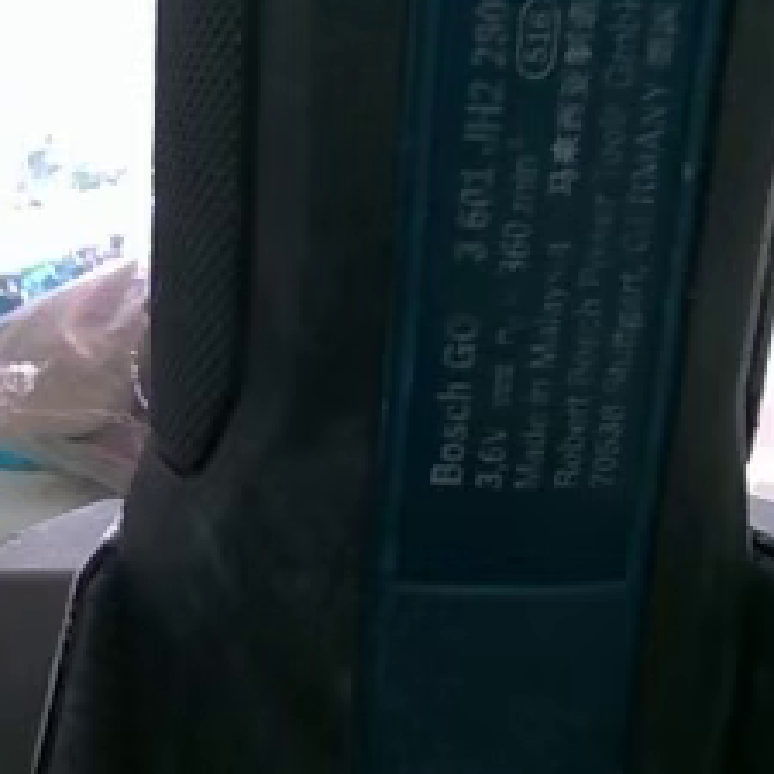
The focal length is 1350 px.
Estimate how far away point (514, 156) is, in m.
0.062
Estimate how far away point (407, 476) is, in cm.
6.7
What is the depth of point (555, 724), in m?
0.072
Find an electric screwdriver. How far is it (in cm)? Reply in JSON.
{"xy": [473, 190], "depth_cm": 6.2}
